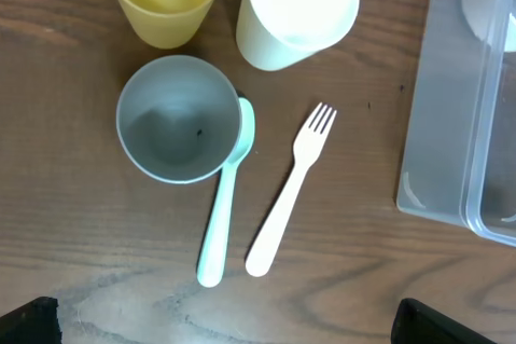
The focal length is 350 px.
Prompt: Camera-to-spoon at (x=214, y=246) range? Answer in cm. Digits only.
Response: 29.9

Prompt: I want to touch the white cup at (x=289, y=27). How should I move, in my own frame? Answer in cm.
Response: right by 4.4, then up by 7.0, then forward by 17.4

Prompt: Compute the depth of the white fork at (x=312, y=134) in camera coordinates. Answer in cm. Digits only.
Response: 31.0

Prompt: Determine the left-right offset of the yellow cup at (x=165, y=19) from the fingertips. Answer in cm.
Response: left by 3.4

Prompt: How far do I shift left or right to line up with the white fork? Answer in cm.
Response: right by 8.2

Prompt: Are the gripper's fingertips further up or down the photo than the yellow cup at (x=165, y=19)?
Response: down

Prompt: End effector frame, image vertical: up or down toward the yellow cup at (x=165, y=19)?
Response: up

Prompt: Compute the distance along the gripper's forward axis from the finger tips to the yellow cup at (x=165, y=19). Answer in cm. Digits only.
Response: 17.3

